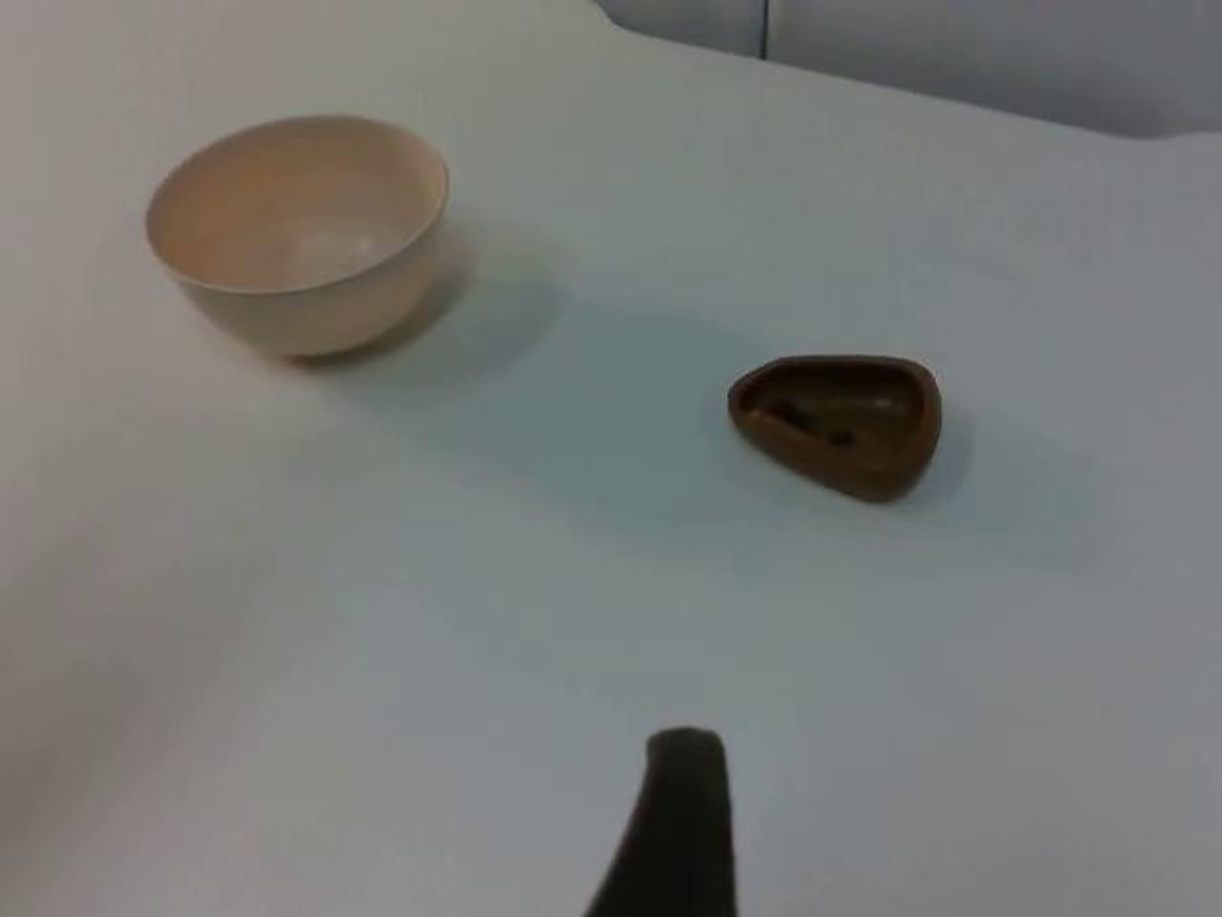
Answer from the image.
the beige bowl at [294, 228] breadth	14 cm
